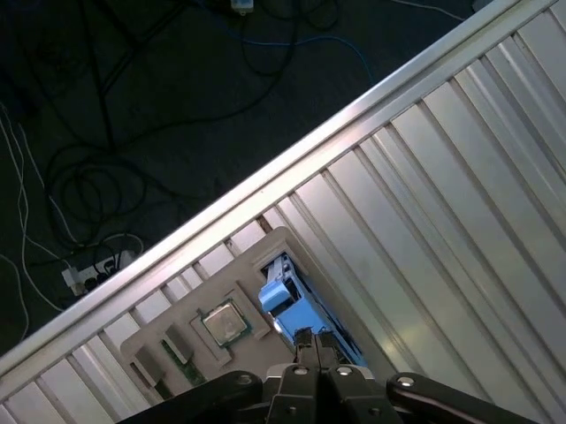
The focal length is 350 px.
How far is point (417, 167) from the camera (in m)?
0.352
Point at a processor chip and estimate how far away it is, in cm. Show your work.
Pixel: (225, 322)
Opposite edges: (215, 309), (235, 339)
Span in the image = √((235 - 215)² + (339 - 309)²) = 36 px
True span ≈ 3.5 cm
Distance from the camera = focal length · true span / span in the image = 350 · 3.5 / 36 = 34.0 cm
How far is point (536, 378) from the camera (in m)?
0.359
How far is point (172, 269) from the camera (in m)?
0.349
